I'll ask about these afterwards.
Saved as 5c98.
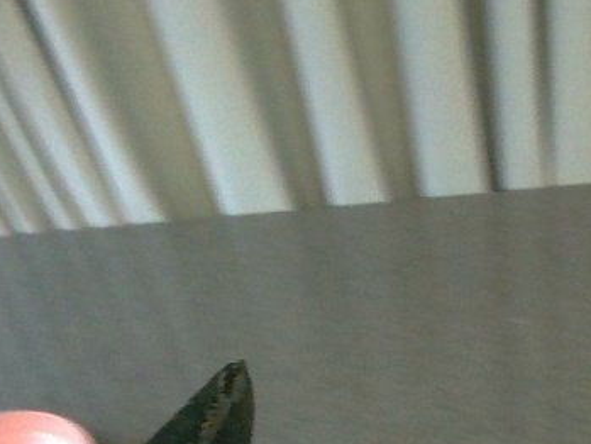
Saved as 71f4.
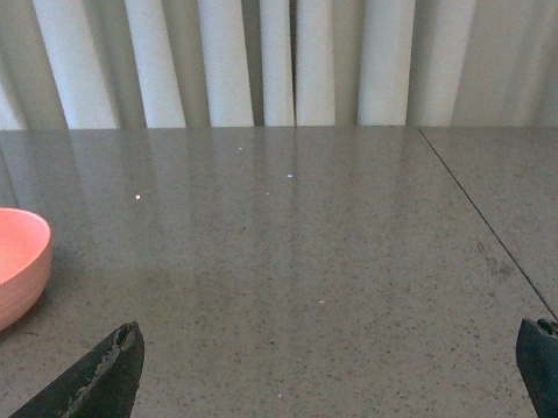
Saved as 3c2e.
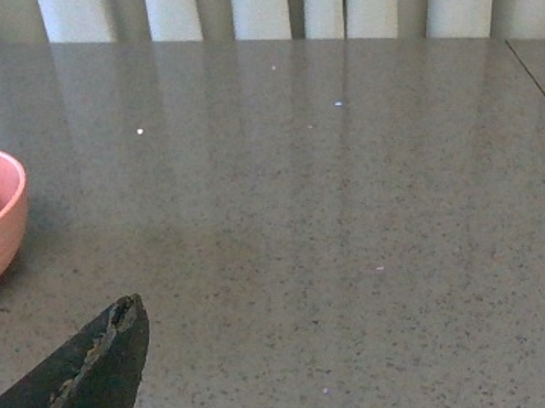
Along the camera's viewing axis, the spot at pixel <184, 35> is 0.725 m out.
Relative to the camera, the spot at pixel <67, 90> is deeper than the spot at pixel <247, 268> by 0.247 m.
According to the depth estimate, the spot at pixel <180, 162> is 0.480 m from the camera.
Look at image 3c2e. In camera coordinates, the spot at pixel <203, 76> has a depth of 0.622 m.
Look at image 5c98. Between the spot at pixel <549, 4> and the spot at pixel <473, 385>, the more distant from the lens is the spot at pixel <549, 4>.
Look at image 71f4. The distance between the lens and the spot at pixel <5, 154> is 0.638 m.
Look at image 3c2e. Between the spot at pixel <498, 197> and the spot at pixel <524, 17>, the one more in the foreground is the spot at pixel <498, 197>.
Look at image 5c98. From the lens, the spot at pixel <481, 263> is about 0.591 m away.
